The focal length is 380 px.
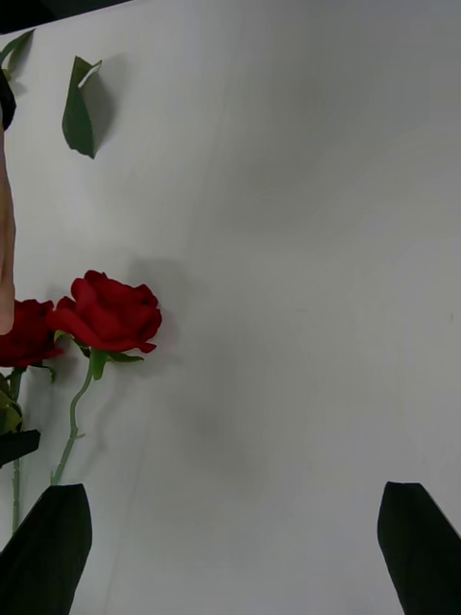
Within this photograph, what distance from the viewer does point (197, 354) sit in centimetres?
32.0

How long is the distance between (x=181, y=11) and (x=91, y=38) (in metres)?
0.130

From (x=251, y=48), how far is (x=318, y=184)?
147mm

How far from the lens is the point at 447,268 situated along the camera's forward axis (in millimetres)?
238

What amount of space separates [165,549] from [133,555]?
0.122ft

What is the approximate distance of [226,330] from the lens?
0.309m

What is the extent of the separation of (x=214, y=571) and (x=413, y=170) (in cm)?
33.0

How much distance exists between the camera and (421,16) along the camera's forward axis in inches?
10.29

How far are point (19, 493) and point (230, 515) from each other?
26.3cm

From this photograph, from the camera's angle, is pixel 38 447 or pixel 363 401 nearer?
pixel 363 401

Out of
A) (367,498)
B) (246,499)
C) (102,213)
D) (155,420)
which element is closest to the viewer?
(367,498)

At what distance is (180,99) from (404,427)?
341 mm

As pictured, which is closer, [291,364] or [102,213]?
[291,364]

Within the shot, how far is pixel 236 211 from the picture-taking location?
0.316 metres

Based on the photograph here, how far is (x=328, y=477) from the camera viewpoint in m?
0.259

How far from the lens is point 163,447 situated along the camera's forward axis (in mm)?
326

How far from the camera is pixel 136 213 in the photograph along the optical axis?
14.58 inches

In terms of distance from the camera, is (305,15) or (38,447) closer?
(305,15)

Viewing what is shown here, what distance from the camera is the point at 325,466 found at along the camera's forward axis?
10.27 inches

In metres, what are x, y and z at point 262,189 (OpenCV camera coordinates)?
(0.030, -0.097, 0.307)

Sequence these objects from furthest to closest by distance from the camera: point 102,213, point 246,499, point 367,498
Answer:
point 102,213, point 246,499, point 367,498

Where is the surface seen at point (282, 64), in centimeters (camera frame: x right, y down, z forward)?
(4.7, -20.2, 31.0)

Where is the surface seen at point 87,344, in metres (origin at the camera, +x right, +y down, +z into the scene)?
(-0.115, 0.030, 0.315)
